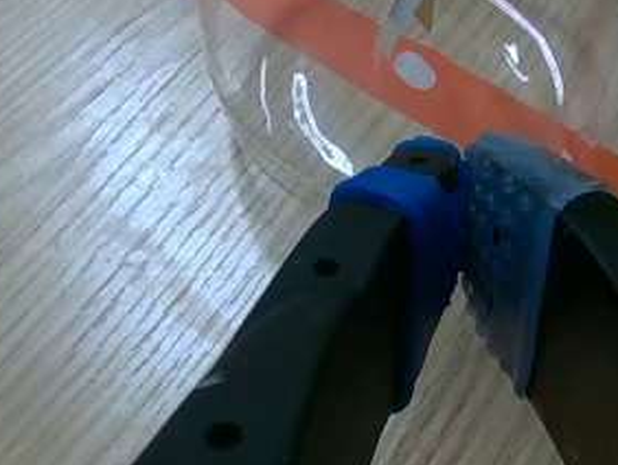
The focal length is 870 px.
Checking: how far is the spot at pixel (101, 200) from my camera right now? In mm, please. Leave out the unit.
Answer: 196
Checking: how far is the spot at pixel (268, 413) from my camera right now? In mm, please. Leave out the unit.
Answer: 74
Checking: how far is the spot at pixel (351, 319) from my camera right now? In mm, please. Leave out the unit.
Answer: 87
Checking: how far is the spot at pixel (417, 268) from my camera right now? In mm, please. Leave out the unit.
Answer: 114
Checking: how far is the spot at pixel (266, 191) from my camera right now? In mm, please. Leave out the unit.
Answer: 197
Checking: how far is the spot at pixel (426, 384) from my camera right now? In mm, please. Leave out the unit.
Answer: 175
